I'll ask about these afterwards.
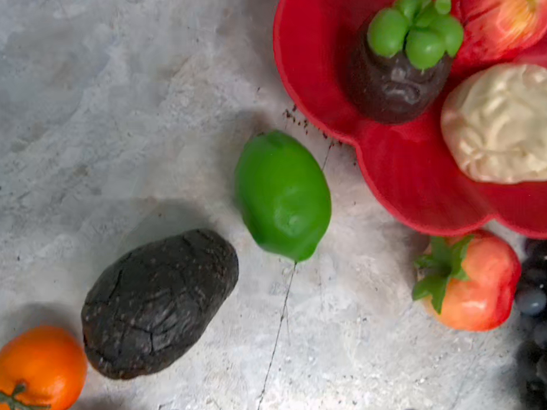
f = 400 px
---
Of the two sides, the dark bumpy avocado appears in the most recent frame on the left.
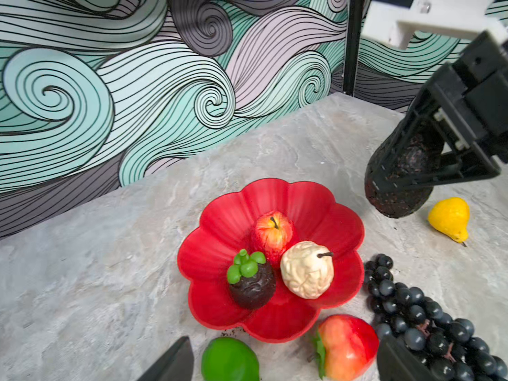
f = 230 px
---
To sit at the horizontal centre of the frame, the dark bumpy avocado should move left.
